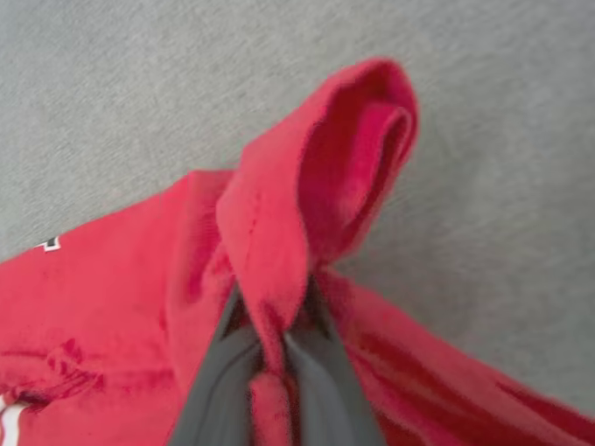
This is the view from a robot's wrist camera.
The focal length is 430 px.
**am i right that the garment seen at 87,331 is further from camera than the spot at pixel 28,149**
nope

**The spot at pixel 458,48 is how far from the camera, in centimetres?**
Estimated at 16.1 centimetres.

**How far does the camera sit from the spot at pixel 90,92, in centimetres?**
It's roughly 24.1 centimetres from the lens.

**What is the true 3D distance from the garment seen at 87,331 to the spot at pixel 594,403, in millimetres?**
220 millimetres

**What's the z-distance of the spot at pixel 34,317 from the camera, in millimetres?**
Estimated at 235 millimetres.

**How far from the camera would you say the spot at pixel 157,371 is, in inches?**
Close to 7.8 inches.

